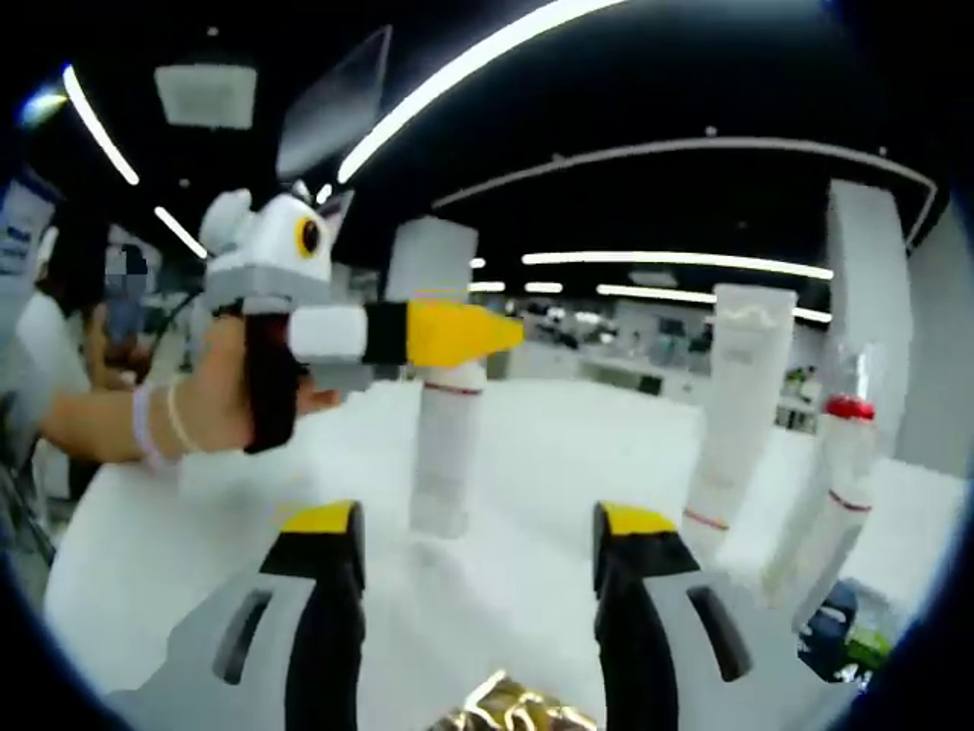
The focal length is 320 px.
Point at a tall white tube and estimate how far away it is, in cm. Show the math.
Pixel: (448, 433)
Edge pixels: (417, 444), (472, 451)
Size in pixels = √((472 − 417)² + (451 − 444)²) = 55 px
True size ≈ 2.6 cm
Distance = focal length × true size / size in pixels = 320 × 2.6 / 55 = 15.1 cm
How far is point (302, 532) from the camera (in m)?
0.080
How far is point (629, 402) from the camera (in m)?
0.744
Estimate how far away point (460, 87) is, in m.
1.964
